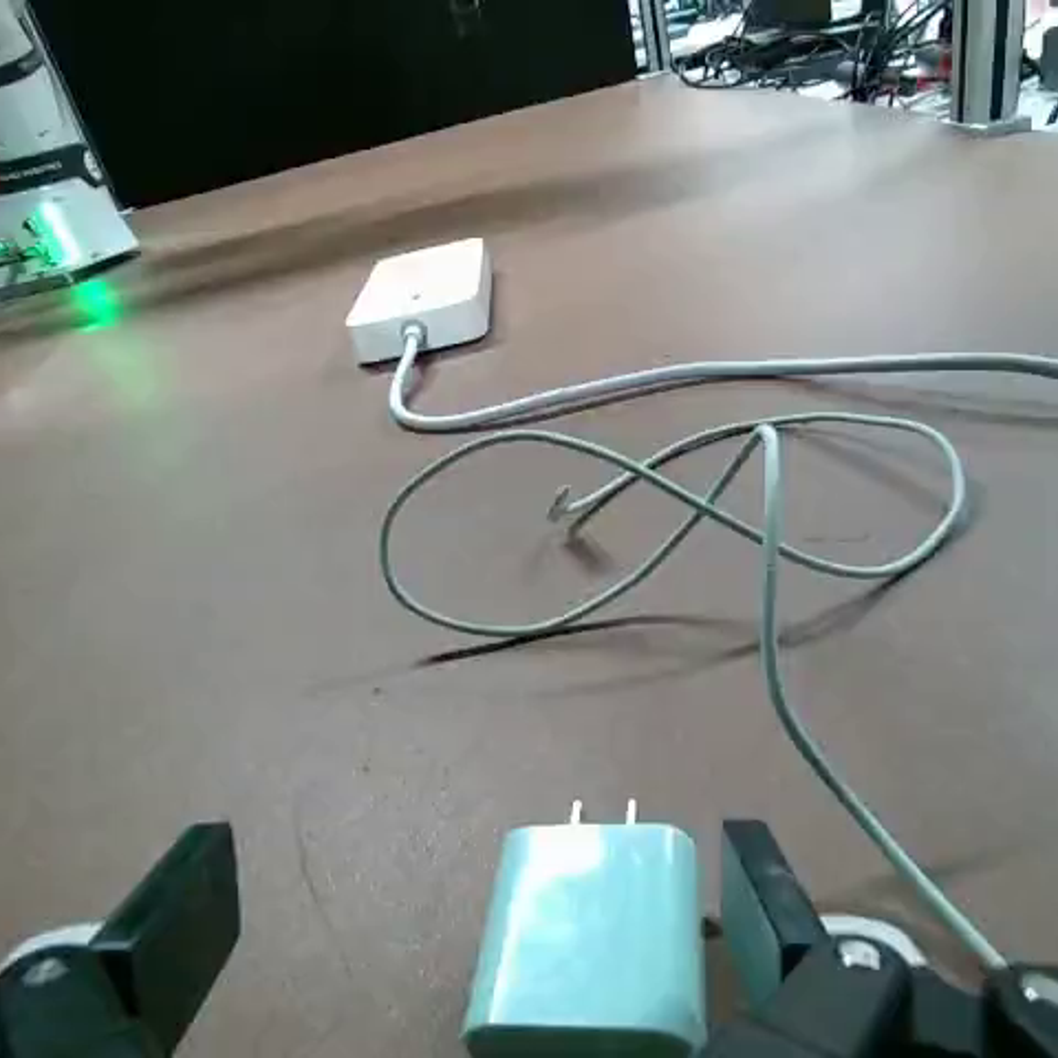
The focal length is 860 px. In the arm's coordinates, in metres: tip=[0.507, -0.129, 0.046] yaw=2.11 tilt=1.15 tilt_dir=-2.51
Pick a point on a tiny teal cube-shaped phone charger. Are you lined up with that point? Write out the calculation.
Tiny teal cube-shaped phone charger: at (589, 968)
Spot straight below the gripper: (512, 905)
Gap right in the picture ≈ 0.014 m
Gap up in the picture ≈ -0.014 m
Picture right, in the arm's axes = (cos(yaw), sin(yaw)) = (cos(2.11), sin(2.11)) = (-0.513, 0.858)
Picture up, in the arm's axes = (-sin(yaw), cos(yaw)) = (-0.858, -0.513)
Move = gap right × picture right + gap up × picture up = 0.014 × (-0.513, 0.858) + (-0.014) × (-0.858, -0.513) = (0.005, 0.019) m
Target = tip + move = (0.507, -0.129) + (0.005, 0.019) = (0.512, -0.110) m
Distance to move = √(0.005² + 0.019²) = 0.01965 m
Lined up (within 0.02 m)? 0.01965 < 0.02, so yes
